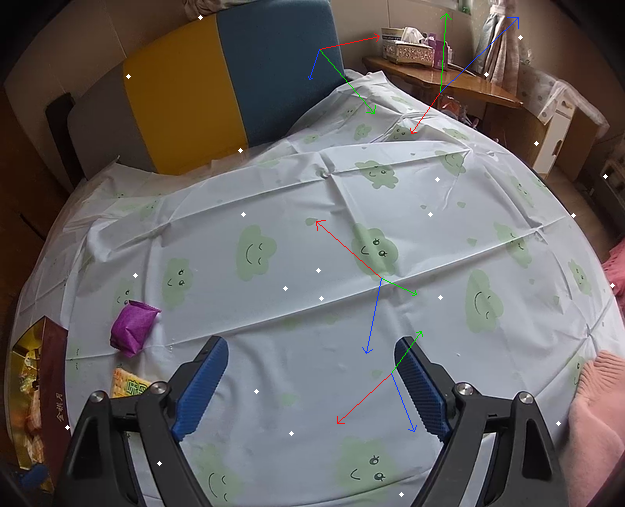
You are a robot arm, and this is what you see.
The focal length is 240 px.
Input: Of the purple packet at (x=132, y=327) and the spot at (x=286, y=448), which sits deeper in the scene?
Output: the purple packet at (x=132, y=327)
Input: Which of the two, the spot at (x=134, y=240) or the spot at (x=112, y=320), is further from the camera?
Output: the spot at (x=134, y=240)
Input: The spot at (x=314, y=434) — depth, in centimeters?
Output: about 15.1 cm
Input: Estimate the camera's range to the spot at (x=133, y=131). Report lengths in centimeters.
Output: about 57.0 cm
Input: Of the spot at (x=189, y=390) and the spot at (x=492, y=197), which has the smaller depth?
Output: the spot at (x=189, y=390)
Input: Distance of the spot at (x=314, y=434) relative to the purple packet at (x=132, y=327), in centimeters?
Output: about 19.8 cm
